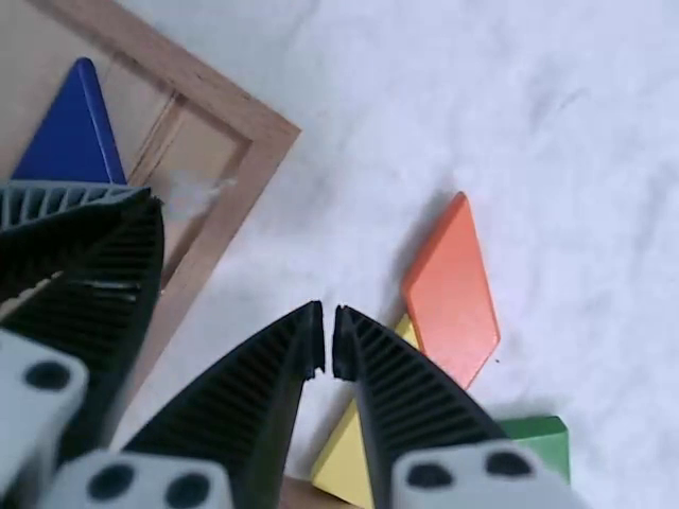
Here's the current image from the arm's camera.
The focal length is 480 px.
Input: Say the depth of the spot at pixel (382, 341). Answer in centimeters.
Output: 11.2cm.
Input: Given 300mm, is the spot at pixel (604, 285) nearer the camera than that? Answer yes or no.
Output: Yes.
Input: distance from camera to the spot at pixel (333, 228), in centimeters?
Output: 14.7cm.
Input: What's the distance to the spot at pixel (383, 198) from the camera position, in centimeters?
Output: 14.5cm.
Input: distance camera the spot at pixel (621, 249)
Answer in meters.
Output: 0.150m.
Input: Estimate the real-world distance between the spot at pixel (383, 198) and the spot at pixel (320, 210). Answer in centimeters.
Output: 1.9cm.
